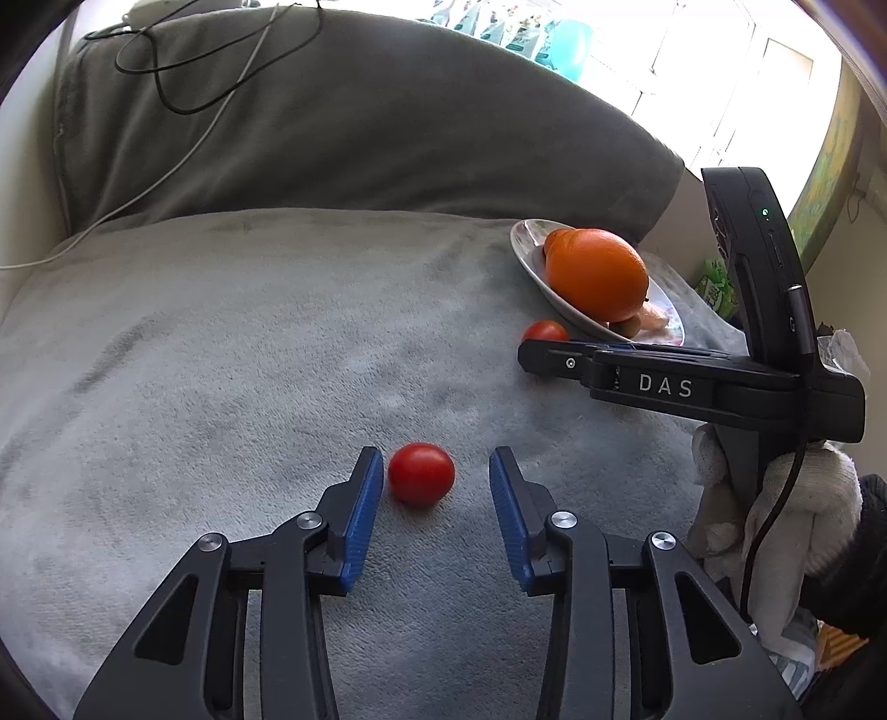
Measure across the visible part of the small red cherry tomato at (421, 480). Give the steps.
Real size ≈ 2.4 cm
Endpoints: (421, 442), (421, 507)
Size in pixels = 507 - 442 = 65 px
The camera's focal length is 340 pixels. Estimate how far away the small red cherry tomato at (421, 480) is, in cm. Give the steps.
Distance = focal length · real size / size in pixels = 340 · 2.4 / 65 = 12.6 cm
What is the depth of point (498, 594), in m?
0.105
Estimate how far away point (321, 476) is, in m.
0.124
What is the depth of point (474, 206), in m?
0.349
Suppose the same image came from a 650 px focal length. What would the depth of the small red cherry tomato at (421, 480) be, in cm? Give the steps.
Distance = focal length · real size / size in pixels = 650 · 2.4 / 65 = 24.0 cm
